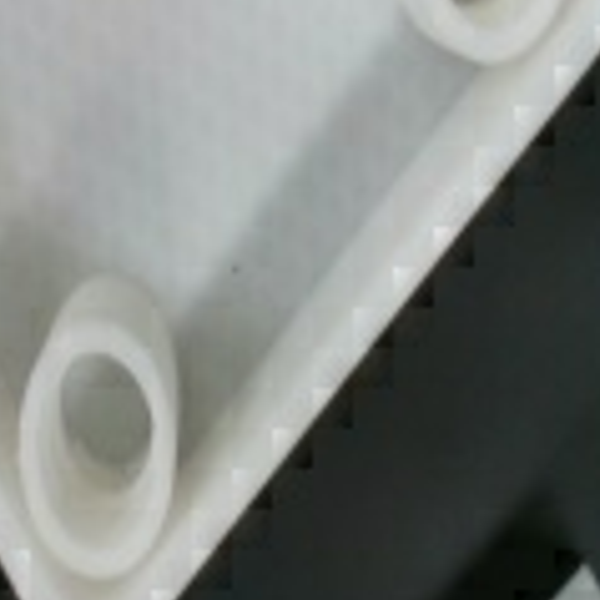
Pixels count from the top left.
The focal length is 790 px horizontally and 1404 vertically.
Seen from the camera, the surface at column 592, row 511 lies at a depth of 8.3 inches.
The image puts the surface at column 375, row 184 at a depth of 7.6 inches.
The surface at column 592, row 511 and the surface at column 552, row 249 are 1.6 inches apart.
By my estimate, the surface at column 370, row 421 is 7.9 inches from the camera.
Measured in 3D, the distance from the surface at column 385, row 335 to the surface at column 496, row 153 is 1.7 inches.
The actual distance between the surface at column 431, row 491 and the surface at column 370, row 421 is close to 0.8 inches.
